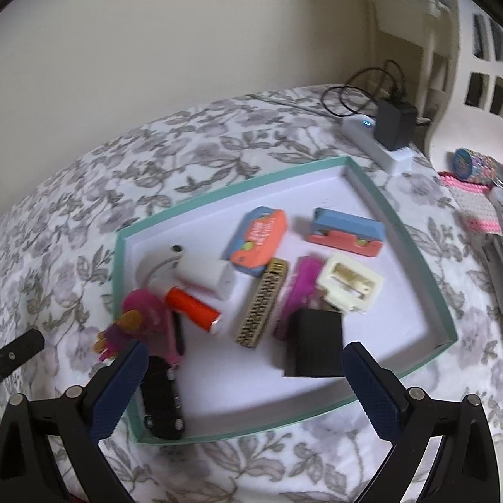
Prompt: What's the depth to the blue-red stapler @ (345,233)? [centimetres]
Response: Approximately 19.4 cm.

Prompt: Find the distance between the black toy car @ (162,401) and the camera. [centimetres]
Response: Approximately 16.4 cm.

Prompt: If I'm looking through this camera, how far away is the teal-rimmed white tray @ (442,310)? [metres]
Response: Approximately 0.155 m.

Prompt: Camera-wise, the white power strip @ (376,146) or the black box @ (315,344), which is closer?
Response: The black box.

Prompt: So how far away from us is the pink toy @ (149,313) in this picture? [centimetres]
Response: Approximately 18.0 cm.

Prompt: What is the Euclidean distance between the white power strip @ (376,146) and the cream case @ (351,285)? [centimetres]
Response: Approximately 20.9 cm.

